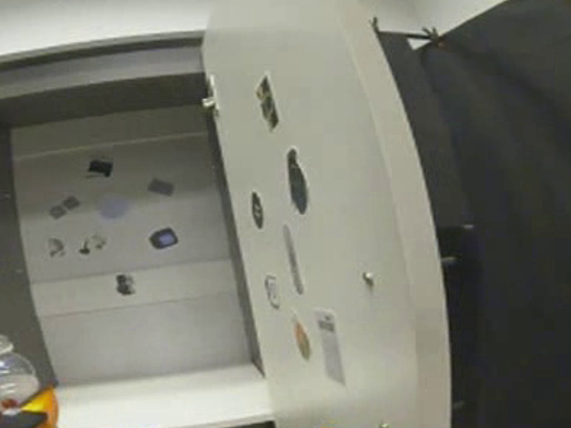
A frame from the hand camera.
* **the spot at pixel (150, 253) z-depth:** 32.3 in
* **viewer distance to the spot at pixel (98, 243):** 31.0 in
* **range the spot at pixel (150, 253) to the spot at pixel (177, 277):** 3.0 in
* **the spot at pixel (182, 338) z-depth:** 32.2 in
